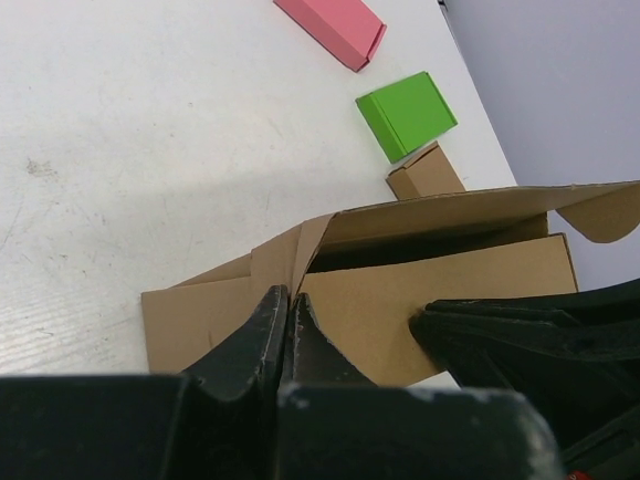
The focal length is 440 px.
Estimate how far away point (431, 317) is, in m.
0.202
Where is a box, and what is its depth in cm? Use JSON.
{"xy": [428, 174], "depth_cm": 50.5}
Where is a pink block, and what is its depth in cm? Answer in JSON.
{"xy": [324, 7], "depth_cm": 49.1}
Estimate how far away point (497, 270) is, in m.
0.239
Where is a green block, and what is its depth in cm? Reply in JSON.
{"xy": [408, 113], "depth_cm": 52.1}
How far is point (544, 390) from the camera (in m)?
0.158
